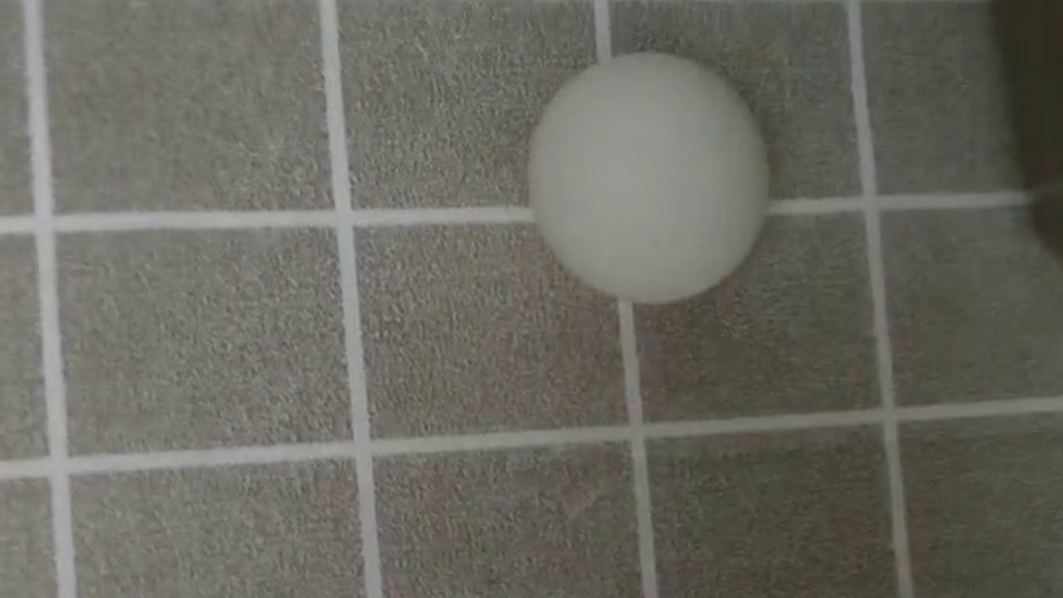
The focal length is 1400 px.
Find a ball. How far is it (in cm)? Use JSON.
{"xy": [645, 141], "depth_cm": 21.8}
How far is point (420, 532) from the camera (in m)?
0.240
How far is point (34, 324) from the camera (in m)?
0.229
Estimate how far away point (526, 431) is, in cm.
24.5
